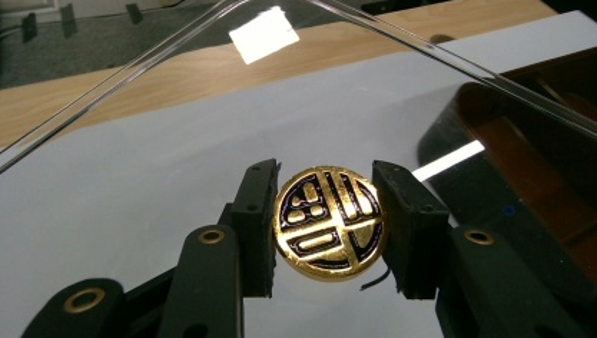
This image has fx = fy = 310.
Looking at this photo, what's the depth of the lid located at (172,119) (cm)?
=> 26.9 cm
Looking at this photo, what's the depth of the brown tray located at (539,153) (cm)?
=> 30.2 cm
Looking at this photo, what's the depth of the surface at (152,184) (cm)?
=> 23.7 cm
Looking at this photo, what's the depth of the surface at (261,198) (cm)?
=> 7.7 cm
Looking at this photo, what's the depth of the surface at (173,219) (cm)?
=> 22.5 cm
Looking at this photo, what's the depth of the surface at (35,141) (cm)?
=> 24.3 cm
